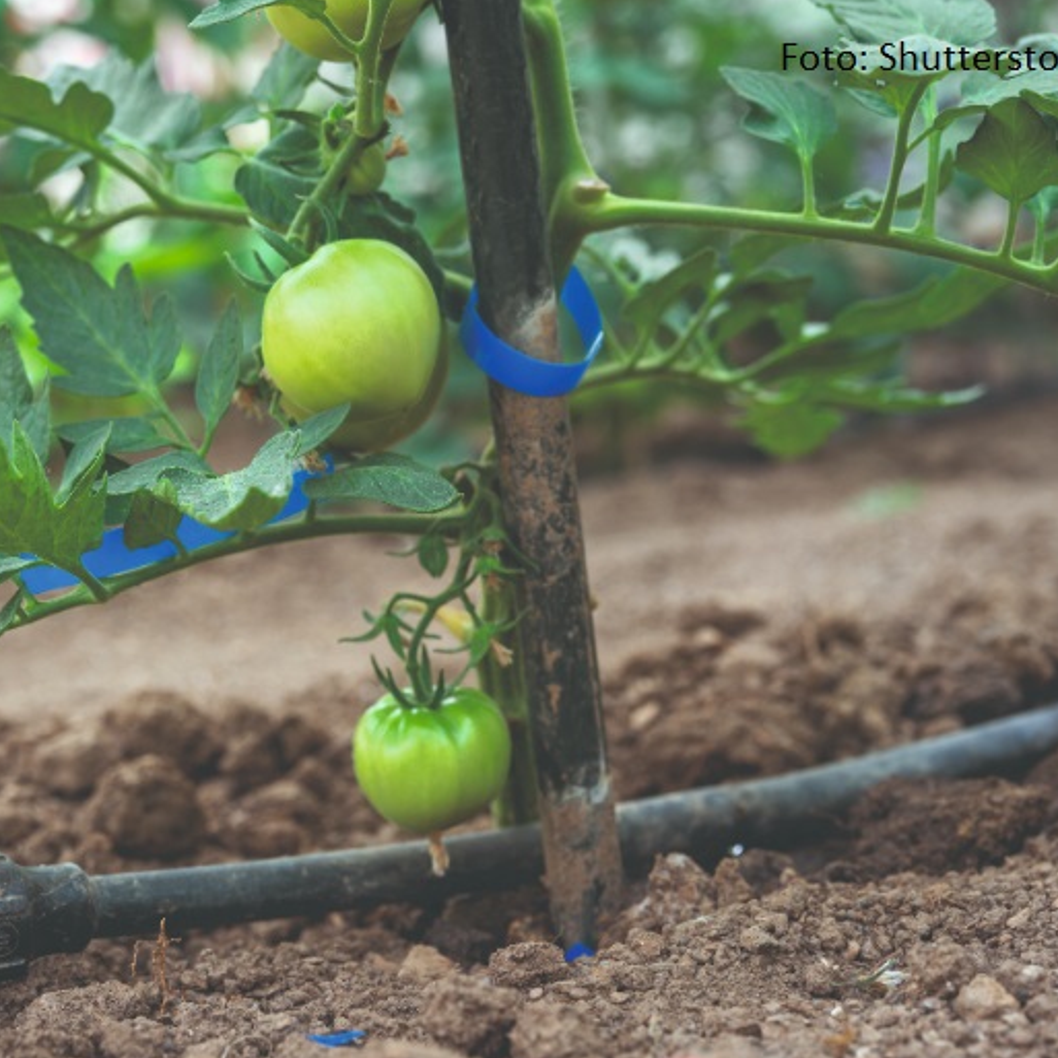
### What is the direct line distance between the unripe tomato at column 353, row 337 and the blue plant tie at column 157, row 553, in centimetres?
9 cm

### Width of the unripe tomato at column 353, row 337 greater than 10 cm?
no

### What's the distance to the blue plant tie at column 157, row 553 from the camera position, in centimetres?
71 cm

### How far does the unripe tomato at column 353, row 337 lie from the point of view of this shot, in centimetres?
65 cm

